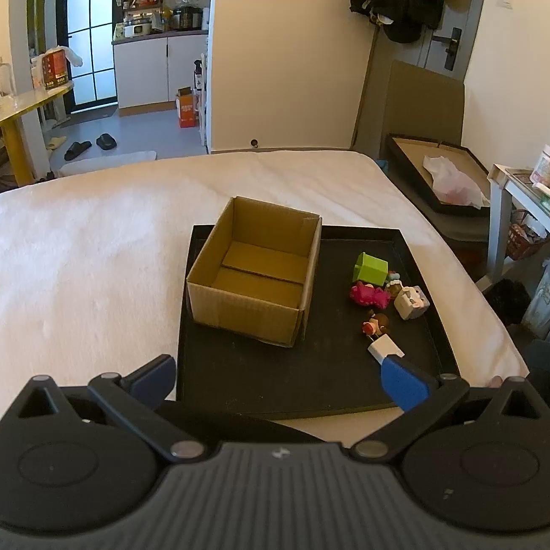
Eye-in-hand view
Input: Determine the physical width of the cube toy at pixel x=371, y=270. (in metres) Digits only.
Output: 0.058
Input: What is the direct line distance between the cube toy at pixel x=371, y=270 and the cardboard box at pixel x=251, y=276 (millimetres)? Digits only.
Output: 203
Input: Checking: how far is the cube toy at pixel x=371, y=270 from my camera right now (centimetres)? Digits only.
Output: 51.9
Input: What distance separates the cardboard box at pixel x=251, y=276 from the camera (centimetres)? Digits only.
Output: 52.6
